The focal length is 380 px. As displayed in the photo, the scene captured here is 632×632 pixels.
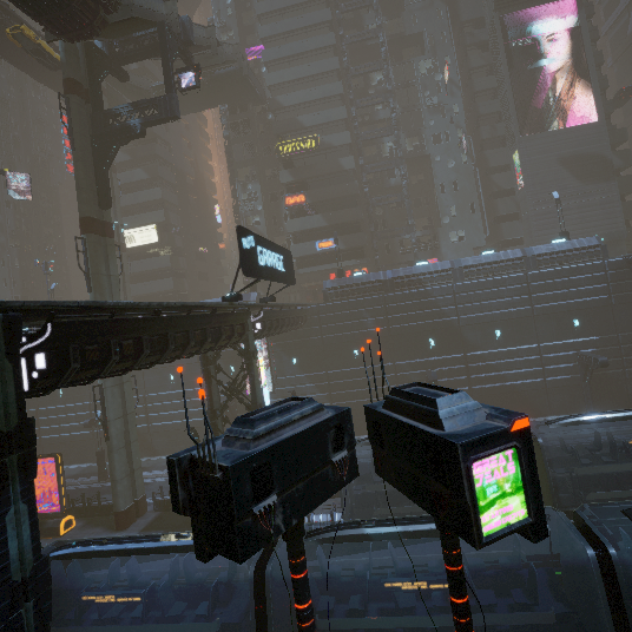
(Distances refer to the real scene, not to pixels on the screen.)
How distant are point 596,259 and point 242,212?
123ft

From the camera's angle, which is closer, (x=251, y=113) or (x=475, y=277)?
(x=475, y=277)

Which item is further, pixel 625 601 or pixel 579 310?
pixel 579 310

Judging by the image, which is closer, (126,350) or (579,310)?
(126,350)

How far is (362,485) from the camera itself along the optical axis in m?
17.4

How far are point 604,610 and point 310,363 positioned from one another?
27.1 meters

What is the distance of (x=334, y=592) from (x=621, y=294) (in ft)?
103

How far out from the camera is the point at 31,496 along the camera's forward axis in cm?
880

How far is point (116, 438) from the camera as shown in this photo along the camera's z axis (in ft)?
79.5

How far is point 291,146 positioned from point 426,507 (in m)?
44.7

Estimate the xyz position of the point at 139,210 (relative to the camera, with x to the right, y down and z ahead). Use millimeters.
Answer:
(-23724, -14522, 51922)

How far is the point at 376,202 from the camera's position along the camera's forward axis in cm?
4489

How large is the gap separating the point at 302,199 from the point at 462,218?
19.0m

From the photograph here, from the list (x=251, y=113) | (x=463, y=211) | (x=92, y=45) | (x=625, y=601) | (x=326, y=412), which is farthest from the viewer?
(x=251, y=113)

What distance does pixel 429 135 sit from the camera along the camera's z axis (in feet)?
142

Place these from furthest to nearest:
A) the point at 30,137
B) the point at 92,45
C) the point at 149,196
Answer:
the point at 30,137
the point at 149,196
the point at 92,45

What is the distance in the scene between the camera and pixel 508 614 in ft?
29.2

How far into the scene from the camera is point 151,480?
3181 cm

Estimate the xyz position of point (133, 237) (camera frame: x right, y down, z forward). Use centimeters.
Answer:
(-2354, -1042, 5013)

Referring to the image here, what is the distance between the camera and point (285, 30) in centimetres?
4347

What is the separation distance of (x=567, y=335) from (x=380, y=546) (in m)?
24.1

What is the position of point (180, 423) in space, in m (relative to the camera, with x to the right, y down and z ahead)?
(-12.59, 10.00, 37.18)

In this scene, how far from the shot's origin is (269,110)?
47469 millimetres
